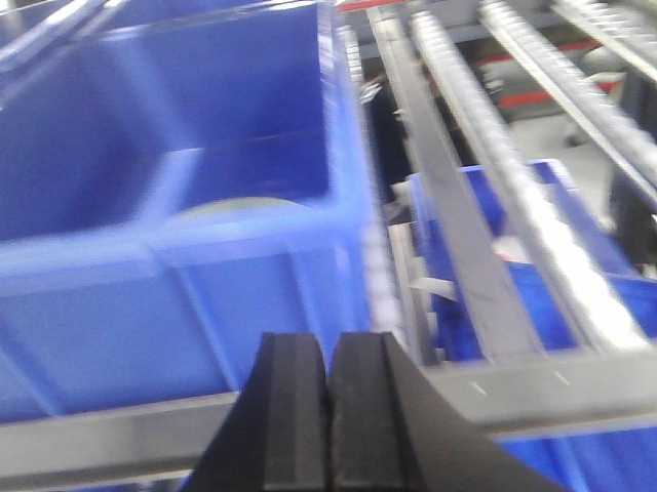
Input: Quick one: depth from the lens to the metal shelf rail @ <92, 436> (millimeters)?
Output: Maybe 381 millimetres.
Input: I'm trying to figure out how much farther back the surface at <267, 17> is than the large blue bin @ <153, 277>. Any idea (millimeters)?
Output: The surface at <267, 17> is farther by 345 millimetres.
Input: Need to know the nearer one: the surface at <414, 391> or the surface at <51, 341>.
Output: The surface at <414, 391>.
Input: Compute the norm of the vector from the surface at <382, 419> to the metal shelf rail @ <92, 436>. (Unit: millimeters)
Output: ~368 millimetres
